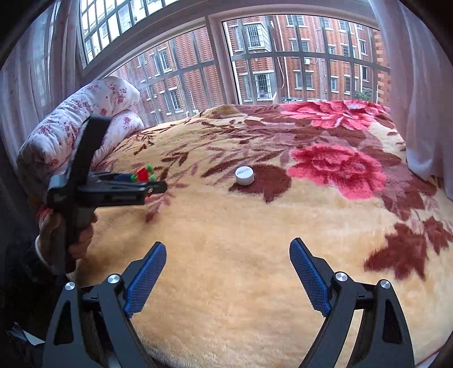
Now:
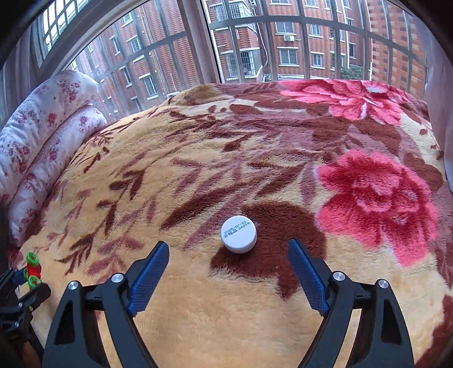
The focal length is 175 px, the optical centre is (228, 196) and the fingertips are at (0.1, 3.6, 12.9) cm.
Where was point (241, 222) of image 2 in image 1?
[246, 168]
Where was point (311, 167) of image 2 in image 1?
[288, 150]
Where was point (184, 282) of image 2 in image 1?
[213, 197]
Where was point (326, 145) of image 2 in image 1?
[302, 141]
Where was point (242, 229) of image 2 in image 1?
[246, 170]
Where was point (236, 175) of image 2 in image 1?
[245, 153]
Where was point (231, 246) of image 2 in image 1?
[240, 178]
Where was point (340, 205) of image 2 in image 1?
[302, 166]
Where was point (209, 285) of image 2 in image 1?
[227, 197]
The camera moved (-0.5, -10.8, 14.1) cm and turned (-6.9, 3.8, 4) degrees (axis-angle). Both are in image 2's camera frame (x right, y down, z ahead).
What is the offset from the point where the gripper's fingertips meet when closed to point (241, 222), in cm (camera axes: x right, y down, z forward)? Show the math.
Same point in image 1: (246, 168)
Lens distortion: small
Without the rotation = (246, 168) rotated by (6.9, -3.8, -4) degrees = (232, 145)
Shift in y = 145 − 222 = -77 px
Pixels from centre = 145 − 196 = -51 px
Depth = (focal length × move down − pixels from centre × move ahead) / shift = (175 × (-10.8) − (-51) × 14.1) / (-77) = (-1890 − (-719.1)) / (-77) = -1170.9 / (-77) = 15.2 cm
Right of the camera = (x − centre x) × depth / focal length = (241 − 228) × 15.2 / 175 = 1.1 cm
Down from the camera = (y − centre y) × depth / focal length = (222 − 196) × 15.2 / 175 = 2.3 cm
Offset = (right, down, depth) − fingertips = (1.1, 2.3, 15.2) − (0.1, 3.6, 12.9) = (1.0, -1.3, 2.3) cm
If I closed now, would that point be between the fingertips? no
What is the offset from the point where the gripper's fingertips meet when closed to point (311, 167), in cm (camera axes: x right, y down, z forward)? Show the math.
Same point in image 1: (288, 150)
Lens distortion: too large to triangulate
Depth ≈ 18.9 cm
Right of the camera ≈ 9.9 cm
Down from the camera ≈ -3.5 cm
Offset = (right, down, depth) − fingertips = (9.9, -3.5, 18.9) − (0.1, 3.6, 12.9) = (9.8, -7.1, 6.0) cm
If I closed now, would that point be between the fingertips? no
